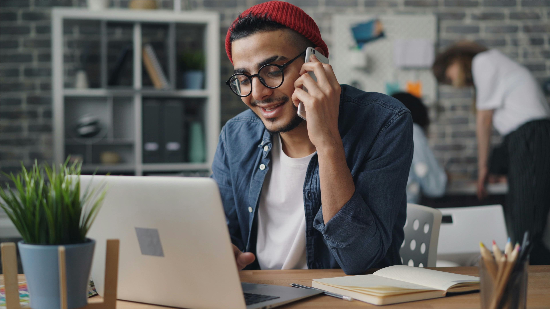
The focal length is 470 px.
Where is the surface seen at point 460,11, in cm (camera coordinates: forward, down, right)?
(380, -117, 151)

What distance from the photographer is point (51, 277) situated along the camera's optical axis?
0.68 meters

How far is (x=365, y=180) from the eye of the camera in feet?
3.63

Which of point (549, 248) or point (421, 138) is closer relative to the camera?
point (421, 138)

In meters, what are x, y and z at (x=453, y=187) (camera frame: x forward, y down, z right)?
(3.21, 0.23, 1.23)

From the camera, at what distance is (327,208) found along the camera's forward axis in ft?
3.50

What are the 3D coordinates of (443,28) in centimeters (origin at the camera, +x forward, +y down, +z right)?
(380, -103, 137)

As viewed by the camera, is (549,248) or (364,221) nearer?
(364,221)

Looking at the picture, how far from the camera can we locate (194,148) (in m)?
3.28

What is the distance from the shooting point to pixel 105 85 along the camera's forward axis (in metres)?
3.10

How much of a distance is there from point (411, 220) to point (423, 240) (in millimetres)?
75

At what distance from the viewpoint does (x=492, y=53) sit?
120 inches

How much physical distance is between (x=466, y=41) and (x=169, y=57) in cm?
232

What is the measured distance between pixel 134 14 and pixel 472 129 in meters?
2.77

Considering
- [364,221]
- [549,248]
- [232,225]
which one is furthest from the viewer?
[549,248]

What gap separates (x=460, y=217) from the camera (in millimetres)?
1674

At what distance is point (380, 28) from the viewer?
373 cm

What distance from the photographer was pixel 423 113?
2.70 meters

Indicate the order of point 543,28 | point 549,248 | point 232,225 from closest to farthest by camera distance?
point 232,225 → point 549,248 → point 543,28

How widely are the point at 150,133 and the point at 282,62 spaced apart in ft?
6.89

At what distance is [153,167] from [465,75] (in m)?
2.32

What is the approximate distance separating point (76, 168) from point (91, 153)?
0.47m

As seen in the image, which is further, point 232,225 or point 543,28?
point 543,28
